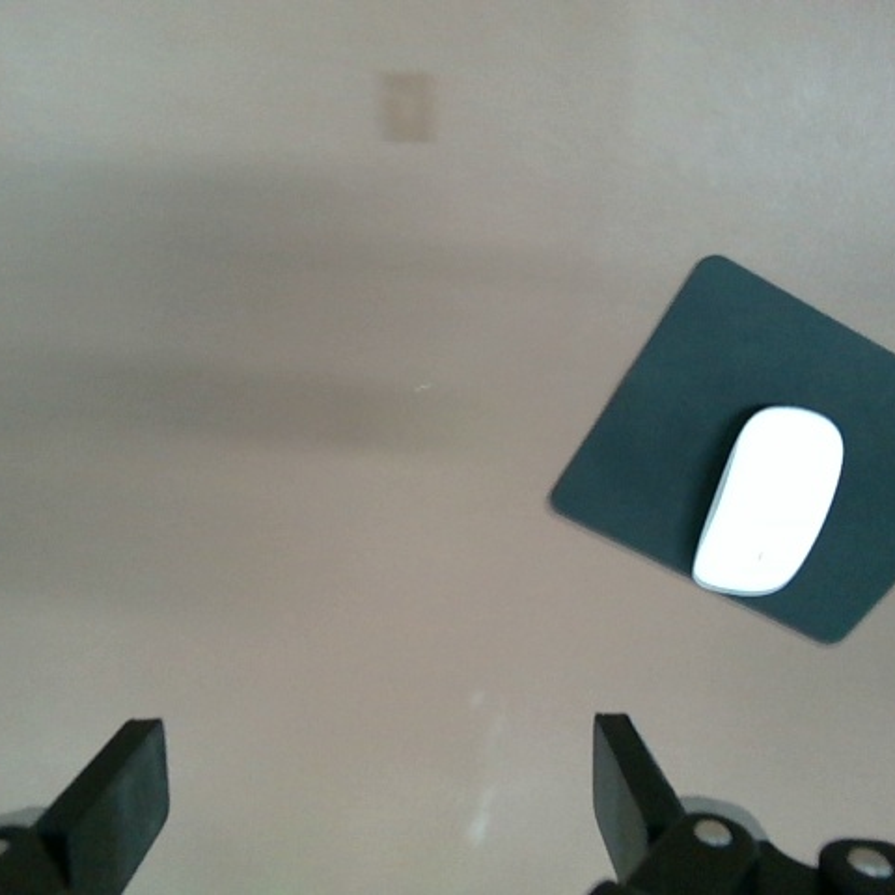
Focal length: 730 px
Q1. What is the projected distance from the fingertips to the mouse along the approach direction? Tell me briefly.
A1. 21.6 cm or so.

Q2. lateral offset of the mouse from the end effector's fingertips. Tell me briefly.
A2. Probably 19.3 cm right.

